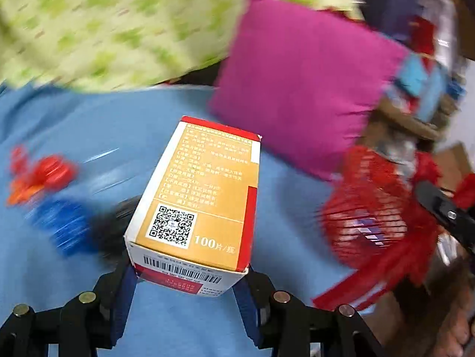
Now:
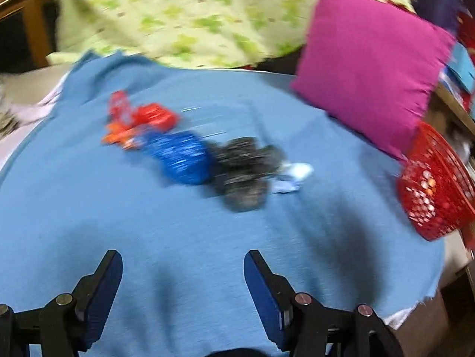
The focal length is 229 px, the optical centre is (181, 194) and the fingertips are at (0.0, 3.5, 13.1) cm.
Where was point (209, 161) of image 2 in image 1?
[94, 234]
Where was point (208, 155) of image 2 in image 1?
[94, 228]
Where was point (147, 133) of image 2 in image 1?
[44, 194]
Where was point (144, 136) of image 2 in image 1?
[41, 198]
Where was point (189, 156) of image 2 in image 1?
[73, 234]
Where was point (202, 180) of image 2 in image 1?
[91, 252]
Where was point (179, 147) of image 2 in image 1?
[63, 224]
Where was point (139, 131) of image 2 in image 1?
[37, 190]
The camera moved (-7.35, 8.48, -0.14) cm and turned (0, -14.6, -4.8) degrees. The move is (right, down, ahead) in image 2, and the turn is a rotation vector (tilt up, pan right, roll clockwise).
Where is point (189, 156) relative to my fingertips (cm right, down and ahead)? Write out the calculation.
Same point in image 1: (73, 234)
Lens distortion: large, but it has little effect on this depth
With the camera's turn undone = (73, 234) rotated by (0, 14.6, 4.8) degrees = (135, 225)
Shift in y = 225 - 156 = 69 px
Pixels from centre = 225 - 194 = 31 px
Depth = (focal length * move down - pixels from centre * move ahead) / shift = (229 * 8.48 - 31 * (-0.14)) / 69 = (1941.92 - (-4.34)) / 69 = 1946.26 / 69 = 28.2 cm
Right of the camera = (x - centre x) * depth / focal length = (189 - 181) * 28.2 / 229 = 1.0 cm
Down from the camera = (y - centre y) * depth / focal length = (156 - 194) * 28.2 / 229 = -4.7 cm
From the fingertips = (right, down, depth) - fingertips = (1.0, -4.7, 28.2) - (0.0, 3.5, 13.1) = (1.0, -8.2, 15.1) cm
Between the fingers? no
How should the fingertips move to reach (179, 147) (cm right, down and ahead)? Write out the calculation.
Same point in image 1: (63, 224)
Lens distortion: large, but it has little effect on this depth
With the camera's turn undone = (63, 224) rotated by (0, 14.6, 4.8) degrees = (128, 215)
Shift in y = 215 - 147 = 68 px
Pixels from centre = 215 - 194 = 21 px
Depth = (focal length * move down - pixels from centre * move ahead) / shift = (229 * 8.48 - 21 * (-0.14)) / 68 = (1941.92 - (-2.94)) / 68 = 1944.86 / 68 = 28.6 cm
Right of the camera ~ -0.3 cm
Down from the camera ~ -6.0 cm
From the fingertips = (right, down, depth) - fingertips = (-0.3, -6.0, 28.6) - (0.0, 3.5, 13.1) = (-0.3, -9.5, 15.5) cm
Between the fingers? no
